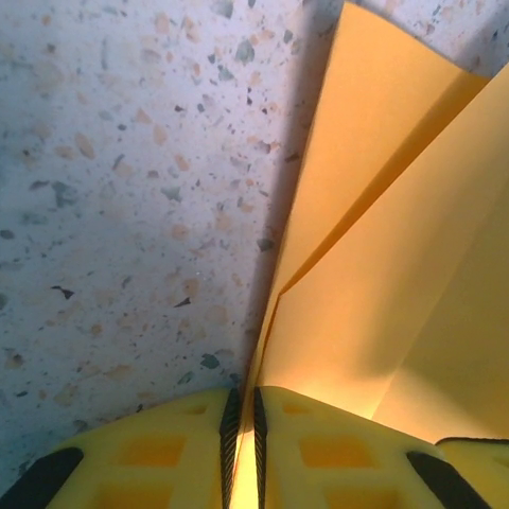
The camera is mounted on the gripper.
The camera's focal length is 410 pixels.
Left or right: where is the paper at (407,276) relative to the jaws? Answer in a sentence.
The paper at (407,276) is positioned to the gripper's right.

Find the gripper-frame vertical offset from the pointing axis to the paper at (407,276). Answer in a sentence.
On the wrist cam picture, the paper at (407,276) is away from where the fingers aim, vertically, by 18 mm up.

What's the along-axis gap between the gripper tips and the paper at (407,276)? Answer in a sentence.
In the gripper's forward direction, the gap from the tips to the paper at (407,276) measures 27 mm.

